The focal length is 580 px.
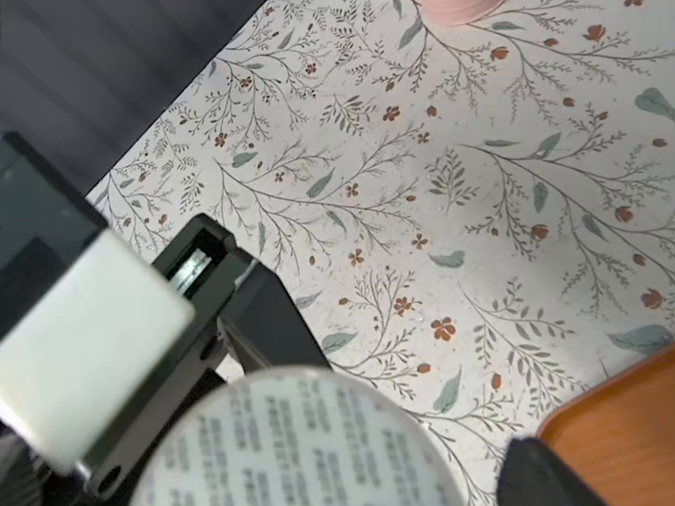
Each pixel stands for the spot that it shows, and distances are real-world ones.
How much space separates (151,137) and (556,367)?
0.526 metres

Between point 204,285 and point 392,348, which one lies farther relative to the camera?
point 392,348

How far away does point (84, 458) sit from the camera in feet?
0.293

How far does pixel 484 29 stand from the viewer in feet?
1.738

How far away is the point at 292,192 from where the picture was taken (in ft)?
1.842

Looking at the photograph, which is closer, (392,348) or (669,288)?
(669,288)

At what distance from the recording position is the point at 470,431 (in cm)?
40.8

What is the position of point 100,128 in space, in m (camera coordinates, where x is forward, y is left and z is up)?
(0.736, 0.319, 0.155)

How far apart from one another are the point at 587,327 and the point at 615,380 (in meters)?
0.039

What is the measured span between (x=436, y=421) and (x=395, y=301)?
0.280ft

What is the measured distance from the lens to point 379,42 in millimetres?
586

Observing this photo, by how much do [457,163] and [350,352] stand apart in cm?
16.6

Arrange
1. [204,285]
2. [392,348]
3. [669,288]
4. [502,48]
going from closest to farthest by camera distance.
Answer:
[204,285] < [669,288] < [392,348] < [502,48]

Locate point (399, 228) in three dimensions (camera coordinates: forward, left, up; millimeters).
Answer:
(491, -47, 23)

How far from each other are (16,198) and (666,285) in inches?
15.29

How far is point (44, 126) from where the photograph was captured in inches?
27.19

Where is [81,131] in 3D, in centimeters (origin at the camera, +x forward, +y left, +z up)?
(72.2, 33.9, 15.0)

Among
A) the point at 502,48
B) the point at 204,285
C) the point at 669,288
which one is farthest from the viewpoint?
the point at 502,48

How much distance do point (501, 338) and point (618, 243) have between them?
0.096 metres

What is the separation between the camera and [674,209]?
0.401 m

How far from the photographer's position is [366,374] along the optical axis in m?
0.455

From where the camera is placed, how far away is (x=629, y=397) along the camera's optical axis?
1.216 feet

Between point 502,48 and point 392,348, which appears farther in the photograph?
point 502,48
